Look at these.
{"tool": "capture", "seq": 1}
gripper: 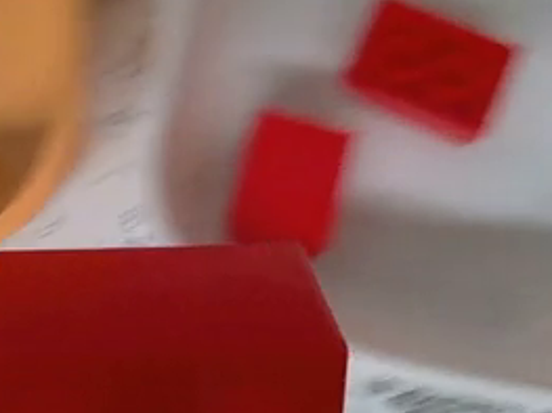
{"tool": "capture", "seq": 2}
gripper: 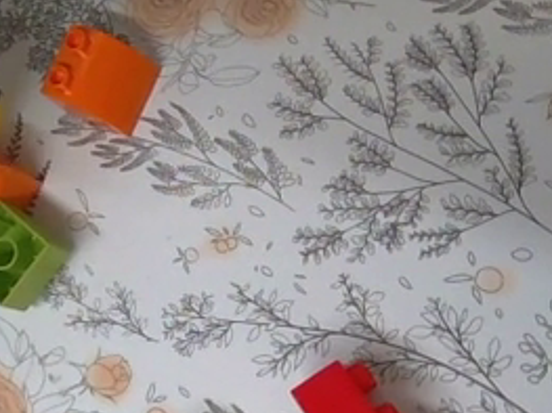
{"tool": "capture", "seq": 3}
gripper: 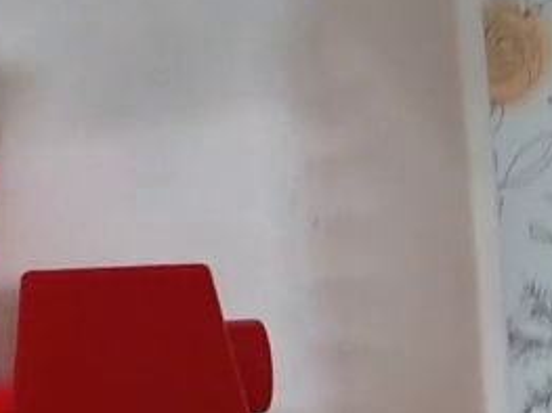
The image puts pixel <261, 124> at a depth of 0.21 m.
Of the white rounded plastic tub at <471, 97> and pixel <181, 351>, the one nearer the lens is pixel <181, 351>.
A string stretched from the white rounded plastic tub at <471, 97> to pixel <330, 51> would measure 0.05 m.
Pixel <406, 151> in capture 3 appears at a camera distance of 0.19 m.
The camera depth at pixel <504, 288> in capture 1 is 0.29 m.
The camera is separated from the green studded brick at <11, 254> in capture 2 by 0.32 m.
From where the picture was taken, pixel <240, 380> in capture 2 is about 0.31 m away.
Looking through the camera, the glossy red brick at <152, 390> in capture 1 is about 0.06 m away.
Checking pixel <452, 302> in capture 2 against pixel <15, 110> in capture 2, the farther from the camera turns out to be pixel <15, 110> in capture 2.
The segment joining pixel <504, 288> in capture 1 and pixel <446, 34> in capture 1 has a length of 0.09 m.
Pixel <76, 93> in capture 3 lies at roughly 0.20 m from the camera.
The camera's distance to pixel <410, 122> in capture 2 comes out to 0.31 m.
